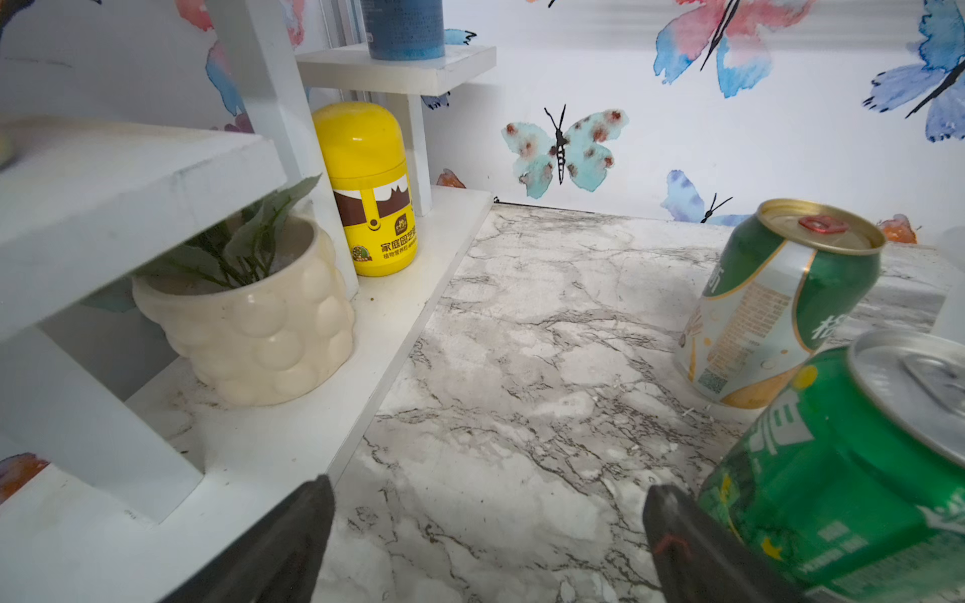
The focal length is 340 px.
### sideways move needed to align with the yellow jar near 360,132? Report lengths in centimetres.
left 9.1 centimeters

### sideways move needed to align with the bright green can near 836,488? Report lengths in centimetres.
right 11.0 centimeters

### sideways move needed to align with the cream plant pot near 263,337? Report lengths in centimetres.
left 11.7 centimeters

### What's the along-axis gap between the gripper tips and the bright green can near 836,488? Report lengths in centimetres.
0.8 centimeters

### How much does the wrist need to advance for the fingertips to be even with the cream plant pot? Report lengths in centimetres.
8.9 centimeters

